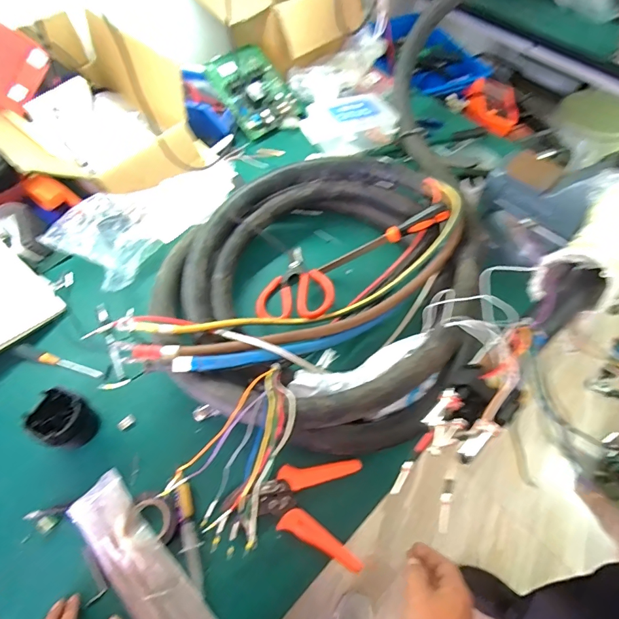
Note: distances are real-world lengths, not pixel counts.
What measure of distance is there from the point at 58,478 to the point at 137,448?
11.0cm

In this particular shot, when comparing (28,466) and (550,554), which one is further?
(550,554)

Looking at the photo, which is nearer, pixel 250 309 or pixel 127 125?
pixel 250 309

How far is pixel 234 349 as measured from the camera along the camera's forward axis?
0.565 m

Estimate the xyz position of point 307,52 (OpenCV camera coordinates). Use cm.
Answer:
(-0.4, -59.7, 94.5)

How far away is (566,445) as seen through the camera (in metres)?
0.352

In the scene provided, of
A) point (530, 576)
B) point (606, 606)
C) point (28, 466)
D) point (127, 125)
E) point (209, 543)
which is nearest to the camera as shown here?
point (209, 543)

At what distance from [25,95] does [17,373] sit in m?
0.542

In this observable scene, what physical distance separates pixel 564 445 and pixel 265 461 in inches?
12.46

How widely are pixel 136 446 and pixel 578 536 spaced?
1.402m

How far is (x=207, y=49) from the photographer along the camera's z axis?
1116 mm

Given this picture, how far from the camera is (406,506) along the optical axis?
1.337 meters

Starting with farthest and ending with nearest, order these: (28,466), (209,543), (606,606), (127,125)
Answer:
(127,125)
(606,606)
(28,466)
(209,543)

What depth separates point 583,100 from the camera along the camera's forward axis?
1.765 metres

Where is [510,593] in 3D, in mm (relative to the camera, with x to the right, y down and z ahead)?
(557, 787, 1126)

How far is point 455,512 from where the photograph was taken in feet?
4.382

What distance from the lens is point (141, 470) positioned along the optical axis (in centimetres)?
57.7

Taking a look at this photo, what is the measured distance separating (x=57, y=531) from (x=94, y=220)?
0.463m

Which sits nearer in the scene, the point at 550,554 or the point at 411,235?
the point at 411,235

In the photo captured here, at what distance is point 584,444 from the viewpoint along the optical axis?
5.058ft

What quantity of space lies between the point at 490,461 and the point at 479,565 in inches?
12.29

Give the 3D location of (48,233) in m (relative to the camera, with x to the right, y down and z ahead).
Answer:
(-0.435, -0.127, 0.679)

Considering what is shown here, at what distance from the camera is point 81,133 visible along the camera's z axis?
791mm
